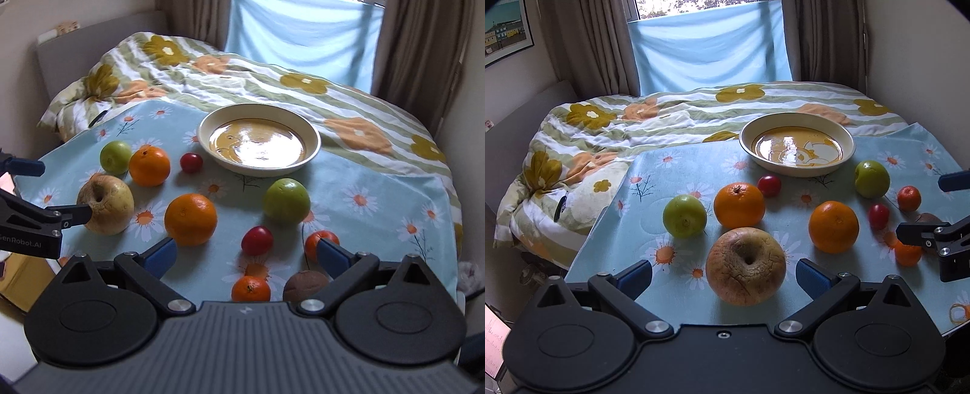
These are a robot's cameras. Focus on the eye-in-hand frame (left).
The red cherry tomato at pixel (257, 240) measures 0.04 m across.
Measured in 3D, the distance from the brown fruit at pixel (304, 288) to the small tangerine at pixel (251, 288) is 0.05 m.
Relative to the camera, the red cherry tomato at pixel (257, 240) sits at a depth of 0.23 m.
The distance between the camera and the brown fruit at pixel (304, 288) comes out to 0.18 m.
